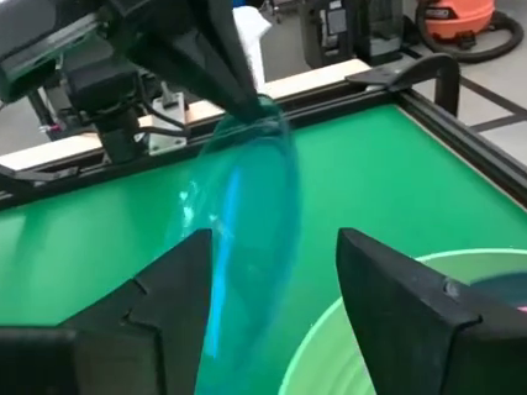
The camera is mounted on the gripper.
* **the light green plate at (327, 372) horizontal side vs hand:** right
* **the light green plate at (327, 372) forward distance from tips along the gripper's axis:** 7.3 cm
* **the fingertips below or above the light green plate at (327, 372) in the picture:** above
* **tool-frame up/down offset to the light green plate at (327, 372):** down 12.4 cm
